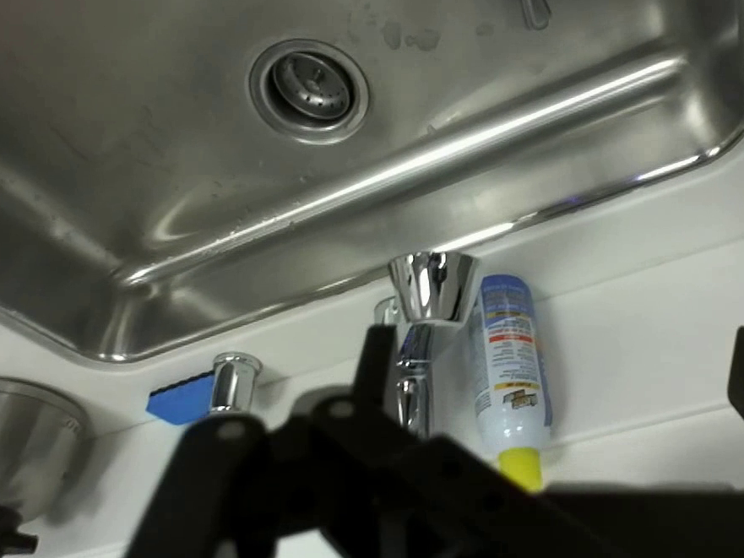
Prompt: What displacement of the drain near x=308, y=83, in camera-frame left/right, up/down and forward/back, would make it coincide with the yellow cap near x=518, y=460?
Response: right by 0.195 meters, then down by 0.342 meters, then back by 0.091 meters

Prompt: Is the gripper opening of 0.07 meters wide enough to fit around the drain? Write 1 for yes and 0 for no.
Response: 0

